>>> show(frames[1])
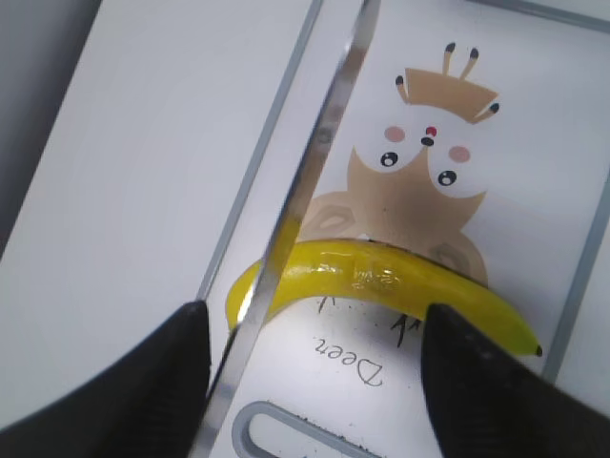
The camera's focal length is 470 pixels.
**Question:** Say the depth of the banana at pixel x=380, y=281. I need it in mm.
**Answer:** 273

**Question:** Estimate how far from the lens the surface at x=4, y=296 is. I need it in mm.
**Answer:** 373

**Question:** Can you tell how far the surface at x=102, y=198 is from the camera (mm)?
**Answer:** 366

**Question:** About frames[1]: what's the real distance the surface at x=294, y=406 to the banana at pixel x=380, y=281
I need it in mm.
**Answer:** 105

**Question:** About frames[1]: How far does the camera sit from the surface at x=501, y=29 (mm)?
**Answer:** 313

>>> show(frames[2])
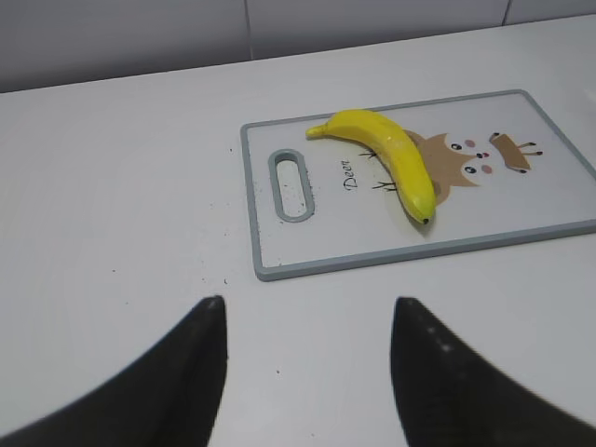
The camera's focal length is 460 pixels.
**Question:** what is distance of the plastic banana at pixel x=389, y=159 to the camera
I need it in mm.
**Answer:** 477

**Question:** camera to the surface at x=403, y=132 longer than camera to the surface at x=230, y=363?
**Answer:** yes

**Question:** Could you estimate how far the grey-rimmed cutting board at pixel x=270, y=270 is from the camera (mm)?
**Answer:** 416

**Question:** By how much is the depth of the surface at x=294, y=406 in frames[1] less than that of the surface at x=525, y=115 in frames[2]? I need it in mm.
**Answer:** 250

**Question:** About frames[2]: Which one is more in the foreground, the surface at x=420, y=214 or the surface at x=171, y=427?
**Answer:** surface at x=171, y=427

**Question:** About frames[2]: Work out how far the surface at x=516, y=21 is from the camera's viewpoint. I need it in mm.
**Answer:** 741

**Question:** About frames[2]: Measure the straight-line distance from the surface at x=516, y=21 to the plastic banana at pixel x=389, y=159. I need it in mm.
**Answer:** 442

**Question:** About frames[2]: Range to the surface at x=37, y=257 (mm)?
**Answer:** 444

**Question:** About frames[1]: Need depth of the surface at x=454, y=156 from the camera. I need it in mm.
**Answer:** 306

